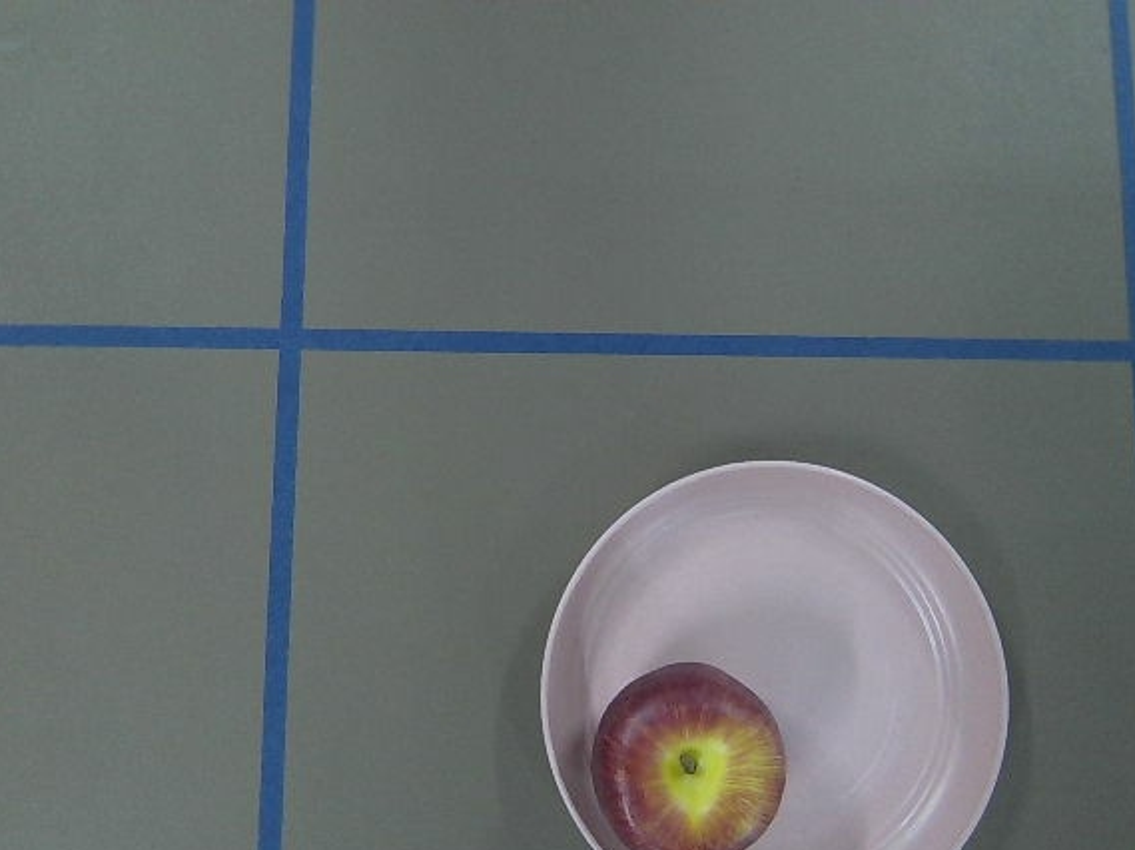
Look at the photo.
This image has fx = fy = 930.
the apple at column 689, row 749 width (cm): 7.5
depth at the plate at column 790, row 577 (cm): 42.1
